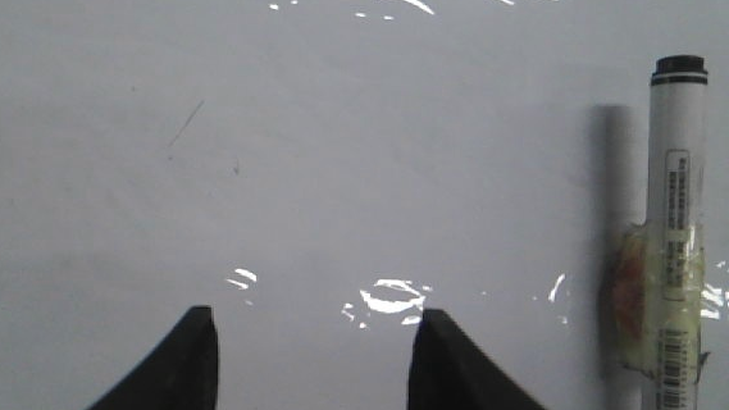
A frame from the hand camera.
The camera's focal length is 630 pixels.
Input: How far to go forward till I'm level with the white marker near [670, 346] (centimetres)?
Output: 6.2 cm
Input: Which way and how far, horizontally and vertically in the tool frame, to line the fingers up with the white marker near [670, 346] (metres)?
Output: Right by 0.106 m / down by 0.044 m
